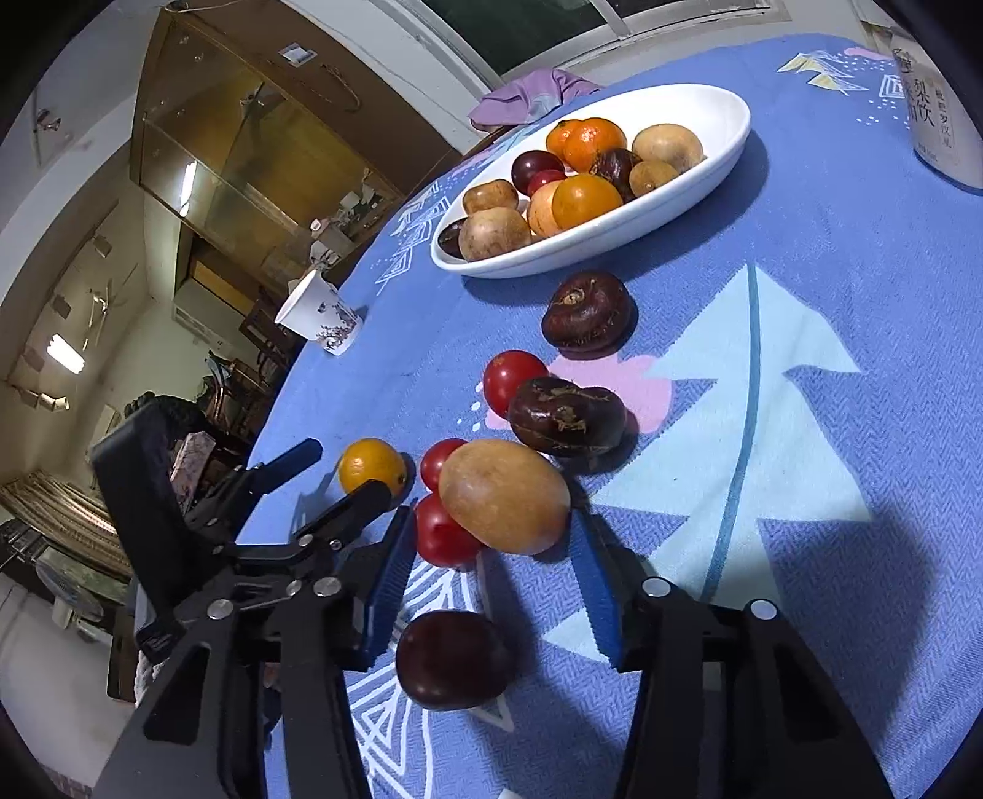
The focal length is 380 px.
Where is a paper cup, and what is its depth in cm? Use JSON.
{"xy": [312, 311], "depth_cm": 35.2}
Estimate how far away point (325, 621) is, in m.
0.065
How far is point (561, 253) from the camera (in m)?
0.163
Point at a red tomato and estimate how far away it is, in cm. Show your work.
Pixel: (510, 367)
Edge pixels: (487, 401), (531, 354)
Span in pixels = √((531 − 487)² + (401 − 354)²) = 64 px
Real span ≈ 2.7 cm
Depth = focal length × real span ÷ span in pixels = 380 × 2.7 ÷ 64 = 16.0 cm
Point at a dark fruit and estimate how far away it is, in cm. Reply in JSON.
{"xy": [455, 661], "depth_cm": 9.8}
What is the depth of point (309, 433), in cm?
33.9
